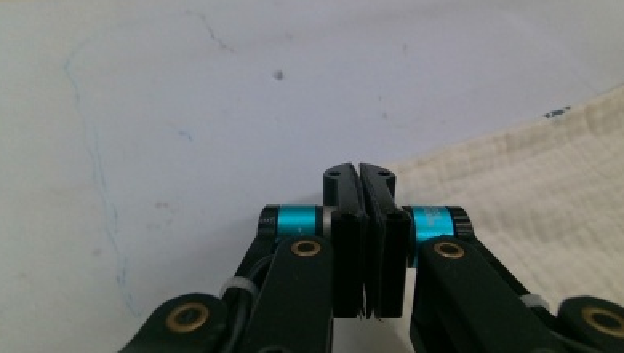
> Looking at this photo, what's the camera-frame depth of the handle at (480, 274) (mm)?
I can't tell, because I don't see any handle.
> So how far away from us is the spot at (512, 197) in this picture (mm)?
162mm
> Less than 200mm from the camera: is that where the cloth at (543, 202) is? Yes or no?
yes
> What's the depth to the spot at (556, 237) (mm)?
153mm
